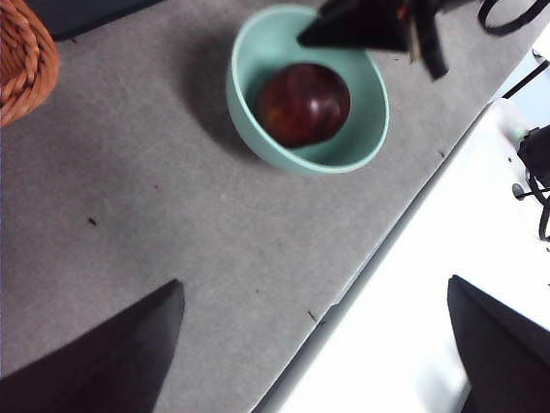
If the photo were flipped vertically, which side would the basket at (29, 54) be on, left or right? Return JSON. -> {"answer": "left"}
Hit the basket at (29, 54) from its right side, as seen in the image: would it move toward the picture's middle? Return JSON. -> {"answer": "no"}
